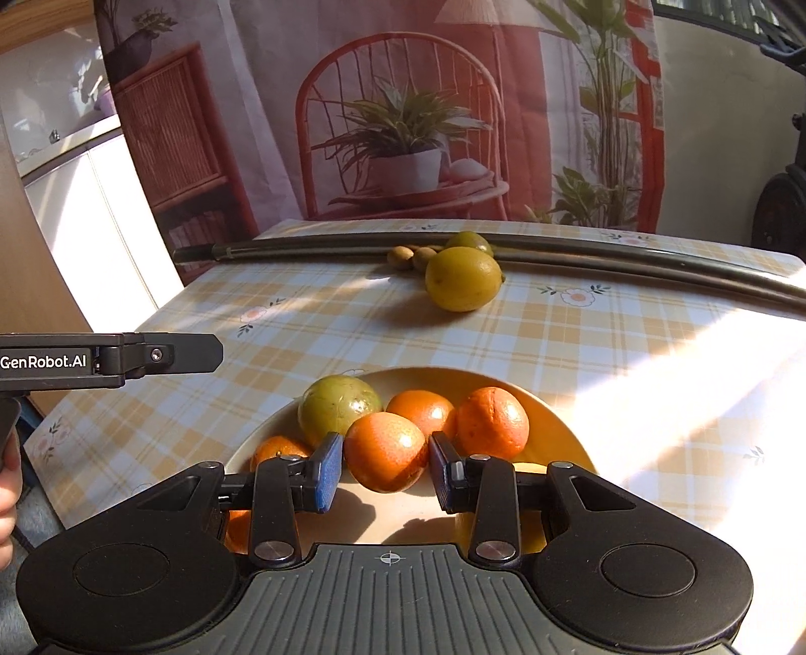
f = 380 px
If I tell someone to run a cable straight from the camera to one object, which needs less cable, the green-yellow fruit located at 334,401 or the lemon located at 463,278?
the green-yellow fruit
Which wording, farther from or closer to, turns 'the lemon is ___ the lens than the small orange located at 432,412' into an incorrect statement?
closer to
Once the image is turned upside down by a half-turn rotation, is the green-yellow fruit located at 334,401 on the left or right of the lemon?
right
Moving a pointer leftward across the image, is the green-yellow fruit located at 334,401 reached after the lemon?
yes
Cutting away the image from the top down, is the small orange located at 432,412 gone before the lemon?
no
